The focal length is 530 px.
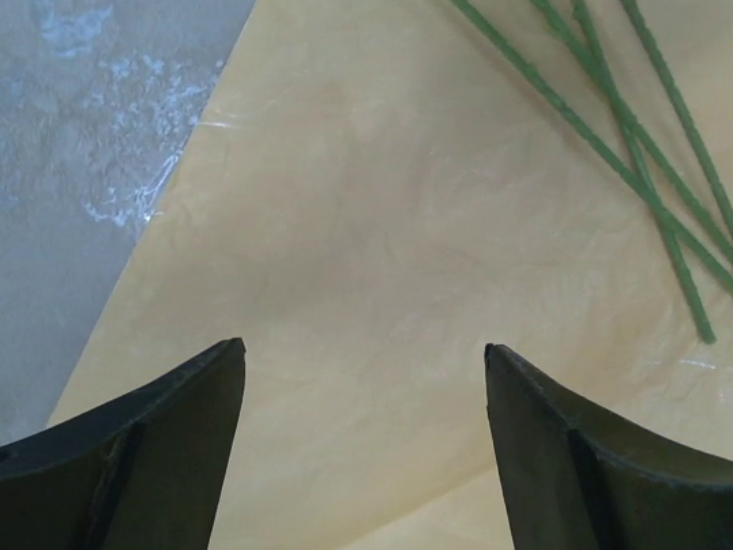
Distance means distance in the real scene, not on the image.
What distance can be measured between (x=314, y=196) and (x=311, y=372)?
88 millimetres

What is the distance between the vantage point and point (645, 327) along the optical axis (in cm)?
26.8

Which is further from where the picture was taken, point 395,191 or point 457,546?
point 457,546

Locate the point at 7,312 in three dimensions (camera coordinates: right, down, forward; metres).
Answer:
(-0.171, 0.018, 0.260)

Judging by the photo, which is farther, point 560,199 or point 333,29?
point 560,199

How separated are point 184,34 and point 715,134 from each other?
0.814 ft

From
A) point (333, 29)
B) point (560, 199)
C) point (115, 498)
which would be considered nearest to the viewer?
point (115, 498)

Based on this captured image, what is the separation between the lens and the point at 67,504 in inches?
2.70

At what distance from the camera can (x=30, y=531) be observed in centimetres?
6.2

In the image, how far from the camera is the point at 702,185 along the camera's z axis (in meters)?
0.248

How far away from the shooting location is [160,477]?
0.312 feet

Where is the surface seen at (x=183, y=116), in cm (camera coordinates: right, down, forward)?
(-8.1, -7.1, 23.8)

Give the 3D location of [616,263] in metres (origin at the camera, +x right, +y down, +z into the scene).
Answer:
(0.125, -0.006, 0.258)

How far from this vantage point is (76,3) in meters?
0.225

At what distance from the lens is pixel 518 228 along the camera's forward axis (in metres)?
0.253

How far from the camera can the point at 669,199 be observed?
25.0 cm

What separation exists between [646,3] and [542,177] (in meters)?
0.088

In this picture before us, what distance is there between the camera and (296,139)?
241mm

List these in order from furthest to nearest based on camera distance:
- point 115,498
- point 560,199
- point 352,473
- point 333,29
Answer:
point 352,473 > point 560,199 > point 333,29 > point 115,498

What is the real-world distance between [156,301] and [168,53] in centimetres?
11.3

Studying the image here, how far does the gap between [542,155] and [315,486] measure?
0.676ft

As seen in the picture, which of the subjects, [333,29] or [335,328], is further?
[335,328]

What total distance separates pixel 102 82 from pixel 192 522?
19.8cm
